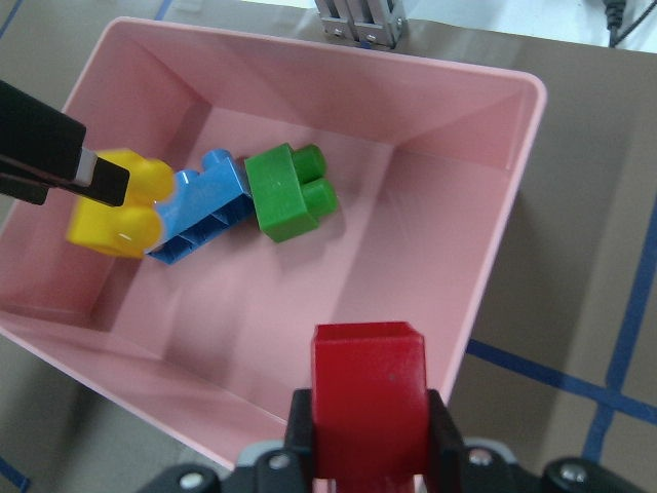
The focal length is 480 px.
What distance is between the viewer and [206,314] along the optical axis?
1.259ft

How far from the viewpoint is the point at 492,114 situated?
290 mm

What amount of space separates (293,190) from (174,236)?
0.337 ft

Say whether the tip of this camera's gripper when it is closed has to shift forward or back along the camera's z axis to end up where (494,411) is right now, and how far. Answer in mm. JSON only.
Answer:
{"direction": "forward", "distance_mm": 143}

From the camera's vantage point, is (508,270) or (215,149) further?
(215,149)

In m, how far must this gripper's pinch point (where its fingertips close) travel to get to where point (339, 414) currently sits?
0.030

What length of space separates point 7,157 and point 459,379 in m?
0.278

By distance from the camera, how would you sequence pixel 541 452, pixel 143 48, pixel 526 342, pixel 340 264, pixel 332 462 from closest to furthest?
pixel 332 462 < pixel 541 452 < pixel 526 342 < pixel 340 264 < pixel 143 48

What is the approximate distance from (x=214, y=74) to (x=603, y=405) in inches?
14.27

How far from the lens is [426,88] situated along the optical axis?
293mm

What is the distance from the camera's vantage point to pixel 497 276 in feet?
1.070

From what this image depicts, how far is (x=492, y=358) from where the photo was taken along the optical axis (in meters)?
0.312

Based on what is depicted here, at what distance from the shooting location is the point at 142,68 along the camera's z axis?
399 millimetres

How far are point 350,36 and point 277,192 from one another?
0.163m

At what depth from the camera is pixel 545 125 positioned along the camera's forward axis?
0.346 m

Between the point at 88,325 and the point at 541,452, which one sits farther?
the point at 88,325

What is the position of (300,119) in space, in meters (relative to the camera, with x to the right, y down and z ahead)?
(-0.025, -0.106, 0.398)

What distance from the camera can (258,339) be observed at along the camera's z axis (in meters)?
0.364

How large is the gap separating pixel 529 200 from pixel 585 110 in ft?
0.258

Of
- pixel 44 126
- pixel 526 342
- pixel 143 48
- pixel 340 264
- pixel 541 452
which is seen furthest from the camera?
pixel 143 48

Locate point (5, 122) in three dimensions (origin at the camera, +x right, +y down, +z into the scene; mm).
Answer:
(-131, -50, 191)

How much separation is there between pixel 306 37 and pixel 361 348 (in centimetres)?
37.9

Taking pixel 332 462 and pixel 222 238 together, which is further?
pixel 222 238

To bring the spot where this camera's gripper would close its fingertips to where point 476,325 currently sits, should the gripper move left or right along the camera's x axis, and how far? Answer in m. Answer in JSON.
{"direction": "right", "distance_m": 0.086}

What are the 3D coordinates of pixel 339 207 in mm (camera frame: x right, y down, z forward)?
(7, -30, 375)

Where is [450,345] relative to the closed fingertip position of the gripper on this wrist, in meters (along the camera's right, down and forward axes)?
(0.068, 0.009, 0.160)

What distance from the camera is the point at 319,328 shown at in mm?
149
